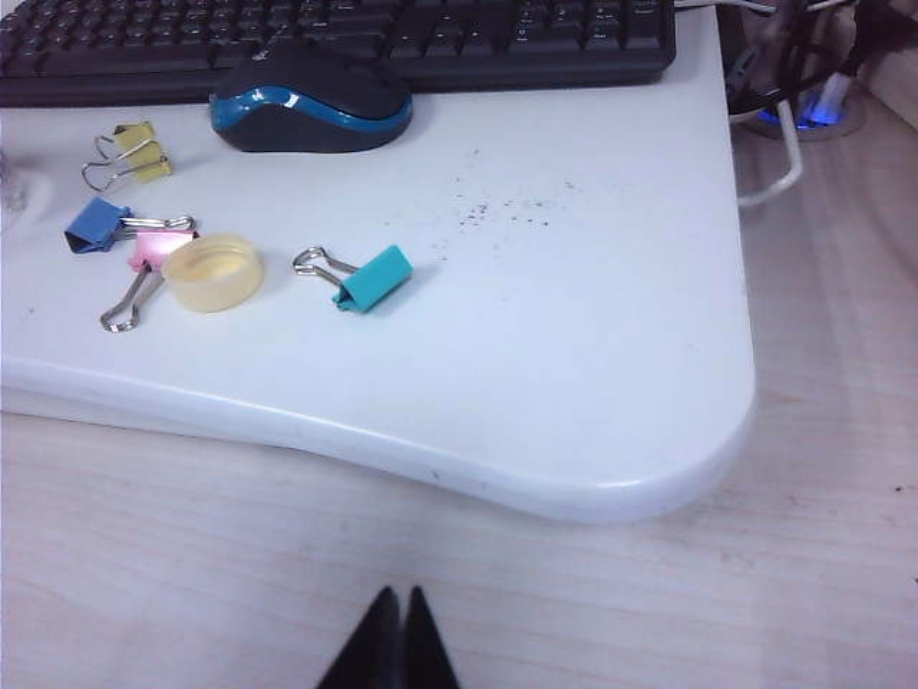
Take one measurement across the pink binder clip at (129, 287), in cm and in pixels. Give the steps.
True span ≈ 4.6 cm
Opposite edges: (103, 326), (169, 230)
Span in pixels = √((169 − 103)² + (326 − 230)²) = 116 px
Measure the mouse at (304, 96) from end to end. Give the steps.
True span ≈ 9.4 cm
Opposite edges: (211, 95), (410, 99)
Span in pixels = √((410 − 211)² + (99 − 95)²) = 199 px
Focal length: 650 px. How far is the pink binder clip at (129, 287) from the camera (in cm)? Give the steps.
Distance = focal length × true span / span in pixels = 650 × 4.6 / 116 = 25.8 cm
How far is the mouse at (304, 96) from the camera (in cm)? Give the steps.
Distance = focal length × true span / span in pixels = 650 × 9.4 / 199 = 30.7 cm
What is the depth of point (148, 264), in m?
0.256
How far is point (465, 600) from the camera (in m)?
0.208
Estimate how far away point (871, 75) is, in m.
0.400
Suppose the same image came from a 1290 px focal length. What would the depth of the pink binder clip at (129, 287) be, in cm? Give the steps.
Distance = focal length × true span / span in pixels = 1290 × 4.6 / 116 = 51.2 cm
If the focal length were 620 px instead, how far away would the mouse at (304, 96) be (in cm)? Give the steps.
Distance = focal length × true span / span in pixels = 620 × 9.4 / 199 = 29.3 cm
